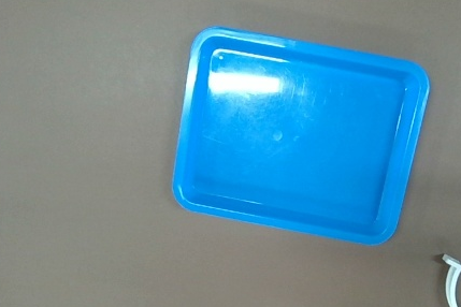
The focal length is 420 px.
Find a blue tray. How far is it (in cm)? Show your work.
Position in the image: (299, 134)
Endpoints: (181, 115), (413, 157)
Apparent size = sqrt((413 - 181)**2 + (157 - 115)**2) = 236 px
Actual size ~ 33.5 cm
Depth = focal length * actual size / apparent size = 420 * 33.5 / 236 = 59.6 cm
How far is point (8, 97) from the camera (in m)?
0.628
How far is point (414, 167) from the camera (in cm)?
61.6
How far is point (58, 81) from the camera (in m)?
0.620
